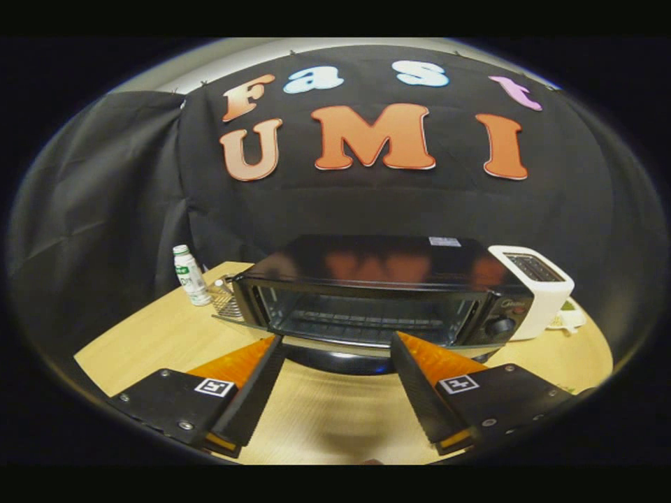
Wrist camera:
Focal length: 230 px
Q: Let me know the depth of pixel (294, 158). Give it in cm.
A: Roughly 74.2 cm from the viewpoint.
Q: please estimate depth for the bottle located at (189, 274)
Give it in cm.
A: The bottle located at (189, 274) sits about 51.6 cm away.
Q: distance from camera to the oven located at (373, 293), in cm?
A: Depth: 23.7 cm.
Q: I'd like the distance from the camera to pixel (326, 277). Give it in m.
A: Looks like 0.272 m.
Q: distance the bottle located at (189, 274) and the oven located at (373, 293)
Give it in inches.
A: roughly 20.1 in
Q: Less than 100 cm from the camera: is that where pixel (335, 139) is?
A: yes
